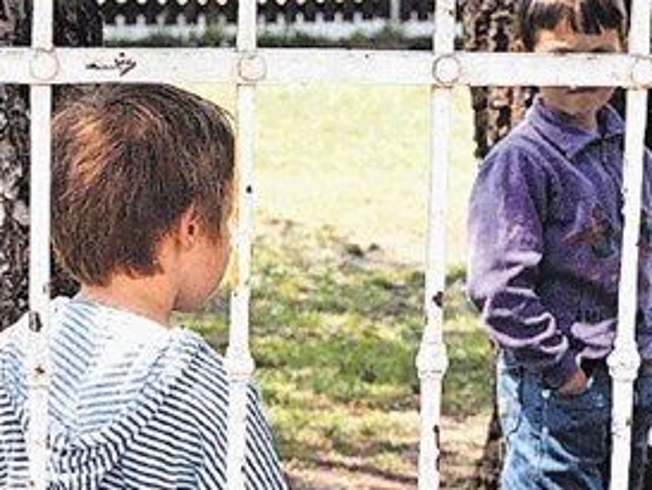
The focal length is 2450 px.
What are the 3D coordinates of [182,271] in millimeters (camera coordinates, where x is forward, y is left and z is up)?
(3027, 177, -32)

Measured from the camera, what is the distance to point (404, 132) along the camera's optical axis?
47.6 feet

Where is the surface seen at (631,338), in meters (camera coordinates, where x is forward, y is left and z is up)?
(2.93, -0.37, -0.11)

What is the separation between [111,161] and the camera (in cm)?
300

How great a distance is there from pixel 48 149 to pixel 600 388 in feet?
6.49

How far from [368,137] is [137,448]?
11.4 metres

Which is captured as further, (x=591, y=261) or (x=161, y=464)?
(x=591, y=261)

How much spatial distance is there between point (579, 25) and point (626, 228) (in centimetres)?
153

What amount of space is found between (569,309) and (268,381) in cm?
401

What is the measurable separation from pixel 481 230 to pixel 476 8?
1.56m

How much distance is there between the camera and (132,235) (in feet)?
9.81

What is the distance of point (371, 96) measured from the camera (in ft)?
53.2

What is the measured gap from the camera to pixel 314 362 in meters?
8.73

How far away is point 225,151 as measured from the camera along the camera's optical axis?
3029 millimetres

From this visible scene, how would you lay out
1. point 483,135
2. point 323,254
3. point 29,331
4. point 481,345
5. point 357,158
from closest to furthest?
point 29,331
point 483,135
point 481,345
point 323,254
point 357,158

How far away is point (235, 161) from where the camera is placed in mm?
2974

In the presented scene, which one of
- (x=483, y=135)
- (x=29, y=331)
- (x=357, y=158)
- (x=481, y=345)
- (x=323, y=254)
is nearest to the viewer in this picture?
(x=29, y=331)

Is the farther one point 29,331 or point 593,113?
point 593,113

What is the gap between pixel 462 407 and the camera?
8.07 metres

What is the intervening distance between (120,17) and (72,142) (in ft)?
48.3

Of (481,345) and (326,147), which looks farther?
(326,147)

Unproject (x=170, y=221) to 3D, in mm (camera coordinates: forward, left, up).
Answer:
(3002, 190, 29)

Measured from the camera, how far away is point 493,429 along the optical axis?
6100mm
